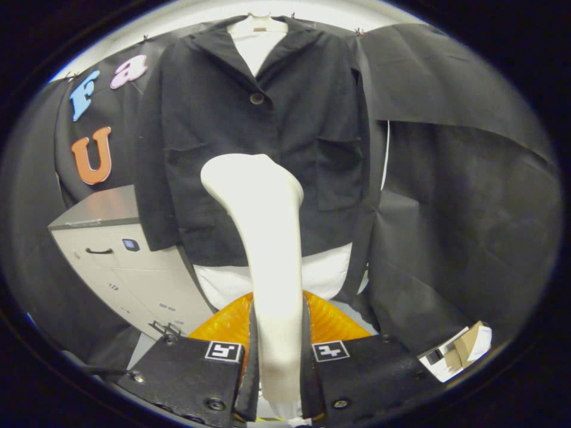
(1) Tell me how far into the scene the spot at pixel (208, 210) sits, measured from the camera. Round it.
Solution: 28 cm
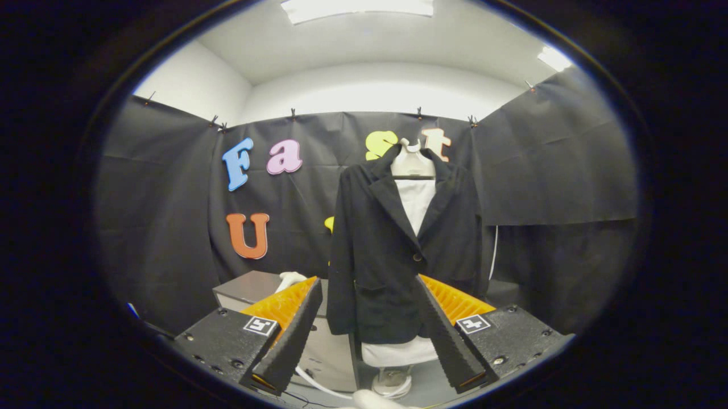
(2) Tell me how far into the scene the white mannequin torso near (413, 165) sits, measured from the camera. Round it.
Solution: 48 cm
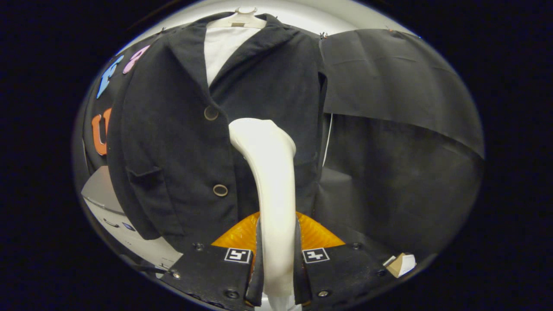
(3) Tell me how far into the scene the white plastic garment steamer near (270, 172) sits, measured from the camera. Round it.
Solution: 12 cm
